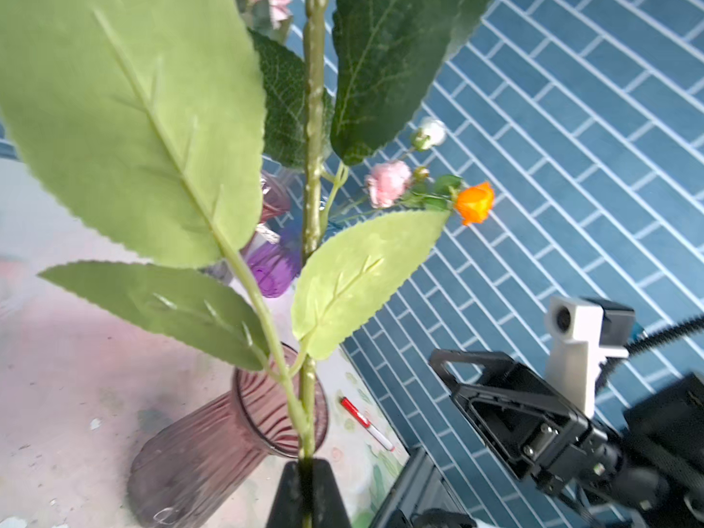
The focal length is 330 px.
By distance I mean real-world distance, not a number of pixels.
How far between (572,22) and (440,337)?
59.1 cm

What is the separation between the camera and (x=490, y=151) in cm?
72.2

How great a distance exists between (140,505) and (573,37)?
928 millimetres

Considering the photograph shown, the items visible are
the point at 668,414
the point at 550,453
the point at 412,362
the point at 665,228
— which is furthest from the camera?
the point at 412,362

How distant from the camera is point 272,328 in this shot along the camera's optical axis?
76 millimetres

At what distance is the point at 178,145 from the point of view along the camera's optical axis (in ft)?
0.18

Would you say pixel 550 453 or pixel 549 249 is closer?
pixel 550 453

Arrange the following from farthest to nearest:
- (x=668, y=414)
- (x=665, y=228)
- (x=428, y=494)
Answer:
(x=428, y=494)
(x=665, y=228)
(x=668, y=414)

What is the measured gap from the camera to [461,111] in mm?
746

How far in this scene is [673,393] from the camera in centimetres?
28.1

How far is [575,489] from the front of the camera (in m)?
0.26

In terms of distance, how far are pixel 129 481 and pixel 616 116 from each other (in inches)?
34.45

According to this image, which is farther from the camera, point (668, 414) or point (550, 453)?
point (668, 414)

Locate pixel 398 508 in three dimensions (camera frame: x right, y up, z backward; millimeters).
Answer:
(81, -418, -588)

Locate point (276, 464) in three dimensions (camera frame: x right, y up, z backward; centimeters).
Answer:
(-11.3, -27.7, -45.5)

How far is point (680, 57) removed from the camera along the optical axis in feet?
2.00

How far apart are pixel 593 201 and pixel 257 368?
2.410 feet

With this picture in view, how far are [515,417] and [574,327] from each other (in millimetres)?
75

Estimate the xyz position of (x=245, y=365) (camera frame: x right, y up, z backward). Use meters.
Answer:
(-0.027, -0.024, -0.078)

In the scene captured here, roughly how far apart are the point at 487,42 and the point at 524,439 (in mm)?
725

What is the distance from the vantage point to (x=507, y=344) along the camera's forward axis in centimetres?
71.0

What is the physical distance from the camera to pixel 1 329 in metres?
0.30

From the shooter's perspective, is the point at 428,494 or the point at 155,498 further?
the point at 428,494
